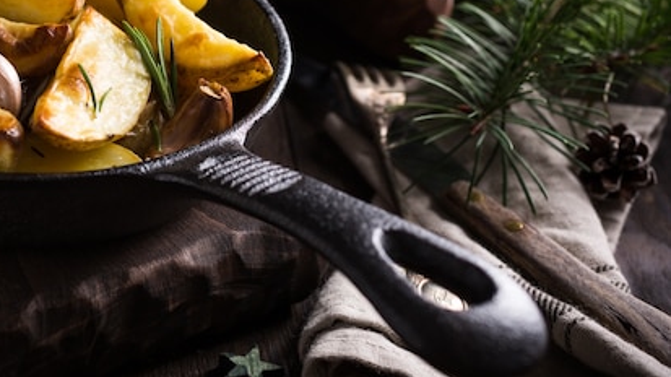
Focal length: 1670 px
**Question:** Estimate how far from the lens the cast iron skillet at x=182, y=182 is.
(A) 1006 mm
(B) 489 mm
**Answer:** B

